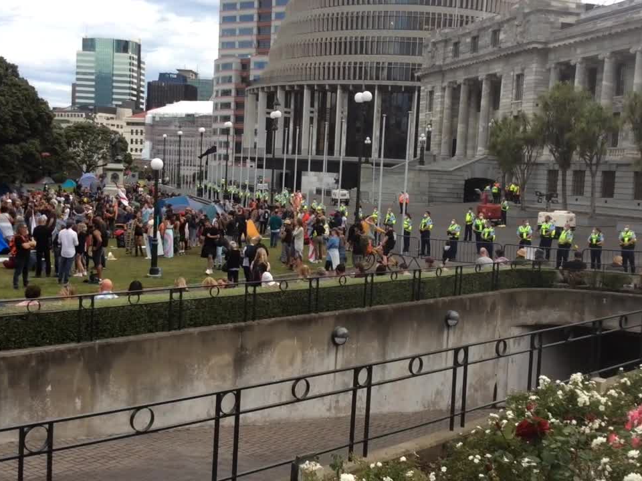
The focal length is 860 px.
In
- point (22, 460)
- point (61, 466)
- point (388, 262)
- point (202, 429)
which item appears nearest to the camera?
point (22, 460)

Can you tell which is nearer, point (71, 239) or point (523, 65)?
point (71, 239)

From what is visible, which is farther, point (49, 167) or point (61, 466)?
point (49, 167)

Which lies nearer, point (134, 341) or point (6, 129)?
point (134, 341)

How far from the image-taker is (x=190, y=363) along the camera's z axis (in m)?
15.0

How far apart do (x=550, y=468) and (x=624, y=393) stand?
280 centimetres

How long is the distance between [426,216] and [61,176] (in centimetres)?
4258

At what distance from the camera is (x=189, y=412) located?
48.5 feet

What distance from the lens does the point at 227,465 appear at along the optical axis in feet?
35.2

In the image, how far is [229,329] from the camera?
614 inches

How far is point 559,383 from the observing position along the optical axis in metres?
8.31

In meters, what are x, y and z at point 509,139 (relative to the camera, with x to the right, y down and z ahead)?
(11.94, -6.43, 54.37)

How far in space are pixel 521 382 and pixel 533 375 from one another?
14.8 inches

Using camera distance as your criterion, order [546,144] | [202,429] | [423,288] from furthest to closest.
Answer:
[546,144]
[423,288]
[202,429]

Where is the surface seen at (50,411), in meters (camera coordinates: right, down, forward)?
(-4.08, 2.58, 12.96)

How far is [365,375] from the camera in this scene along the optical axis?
1770 cm

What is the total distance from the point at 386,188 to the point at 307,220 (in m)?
41.1

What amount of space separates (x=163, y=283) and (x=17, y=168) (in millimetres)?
38079

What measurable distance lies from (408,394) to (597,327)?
295 inches

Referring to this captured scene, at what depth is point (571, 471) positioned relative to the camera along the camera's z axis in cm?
655

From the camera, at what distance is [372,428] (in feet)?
46.7

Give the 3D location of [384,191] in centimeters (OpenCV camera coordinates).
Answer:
(552, -429, 7492)

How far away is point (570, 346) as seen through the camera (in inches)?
905
